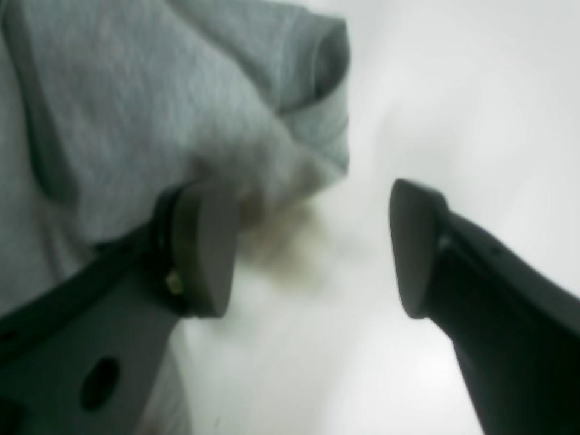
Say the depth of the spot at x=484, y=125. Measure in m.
0.195 metres.

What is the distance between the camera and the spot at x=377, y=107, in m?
0.197 metres.

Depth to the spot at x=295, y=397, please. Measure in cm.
18.1 centimetres.

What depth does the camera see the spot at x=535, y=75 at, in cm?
19.7 centimetres.

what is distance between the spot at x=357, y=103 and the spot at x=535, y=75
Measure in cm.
11.6 centimetres.

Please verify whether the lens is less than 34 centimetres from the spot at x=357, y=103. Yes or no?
Yes.

